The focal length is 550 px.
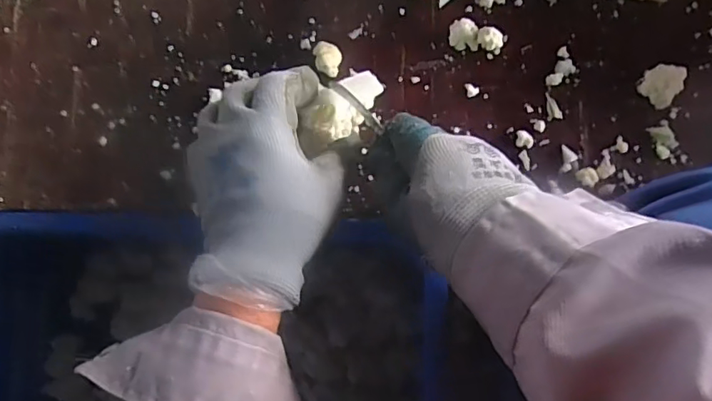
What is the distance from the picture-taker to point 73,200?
42.8 centimetres

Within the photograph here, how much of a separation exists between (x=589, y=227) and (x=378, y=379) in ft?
1.34

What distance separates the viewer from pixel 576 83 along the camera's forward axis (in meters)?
0.38

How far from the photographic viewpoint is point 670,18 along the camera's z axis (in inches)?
14.95

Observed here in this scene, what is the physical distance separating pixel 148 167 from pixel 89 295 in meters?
0.35

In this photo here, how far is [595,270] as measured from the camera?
9.43 inches

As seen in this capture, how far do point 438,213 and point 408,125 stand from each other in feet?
0.21

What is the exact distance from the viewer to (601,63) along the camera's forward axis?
38.1 centimetres

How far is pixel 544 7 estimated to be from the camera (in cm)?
39.0

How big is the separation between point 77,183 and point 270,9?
20.0 centimetres

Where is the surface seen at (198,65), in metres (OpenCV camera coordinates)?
(-0.121, -0.104, 0.424)

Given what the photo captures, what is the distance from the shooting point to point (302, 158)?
1.060 feet

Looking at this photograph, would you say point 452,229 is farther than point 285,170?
No

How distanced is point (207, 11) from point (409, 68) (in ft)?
0.53

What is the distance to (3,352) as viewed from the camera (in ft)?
2.12

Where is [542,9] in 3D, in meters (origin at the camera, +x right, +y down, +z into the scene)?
(0.132, -0.135, 0.390)

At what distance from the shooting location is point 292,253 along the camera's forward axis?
310 millimetres

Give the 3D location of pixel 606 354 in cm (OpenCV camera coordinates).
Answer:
(10.4, 6.4, 23.0)

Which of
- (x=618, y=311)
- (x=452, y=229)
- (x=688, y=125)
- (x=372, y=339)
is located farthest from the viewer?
(x=372, y=339)

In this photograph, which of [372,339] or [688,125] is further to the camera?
[372,339]

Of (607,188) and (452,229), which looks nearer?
(452,229)

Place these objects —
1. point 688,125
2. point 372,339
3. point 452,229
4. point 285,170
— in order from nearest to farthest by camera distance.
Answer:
point 452,229, point 285,170, point 688,125, point 372,339

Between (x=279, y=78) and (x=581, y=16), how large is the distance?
0.715 ft
